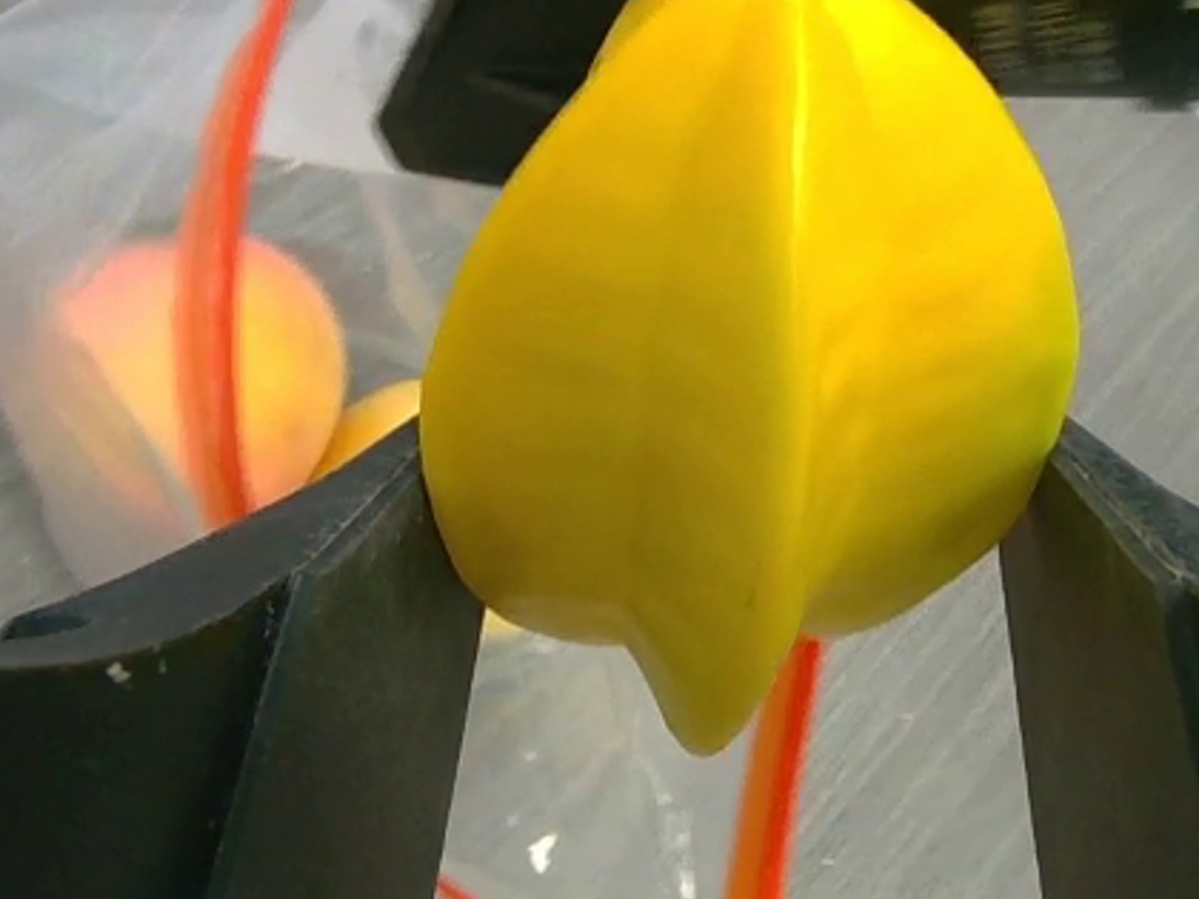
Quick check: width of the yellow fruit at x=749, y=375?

The width across the yellow fruit at x=749, y=375 works out to 2.5 in.

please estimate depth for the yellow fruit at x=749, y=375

The range from the camera to the yellow fruit at x=749, y=375 is 3.8 in.

